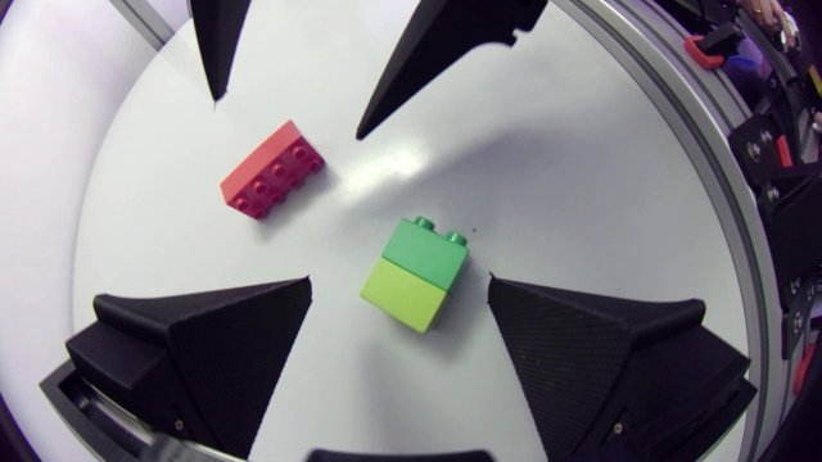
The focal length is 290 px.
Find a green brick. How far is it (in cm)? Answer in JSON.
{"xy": [398, 293], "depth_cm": 11.2}
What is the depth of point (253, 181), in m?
0.157
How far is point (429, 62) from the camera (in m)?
0.099
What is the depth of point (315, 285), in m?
0.155
